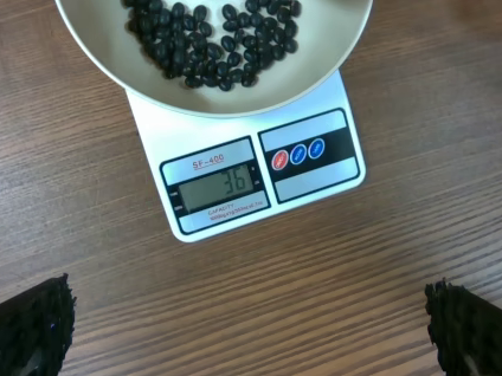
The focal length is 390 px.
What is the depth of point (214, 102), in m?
0.246
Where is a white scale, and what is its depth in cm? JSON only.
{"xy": [242, 169], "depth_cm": 27.9}
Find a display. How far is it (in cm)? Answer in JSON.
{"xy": [205, 190], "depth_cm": 27.7}
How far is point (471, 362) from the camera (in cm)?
8.2
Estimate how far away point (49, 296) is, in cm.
8.5
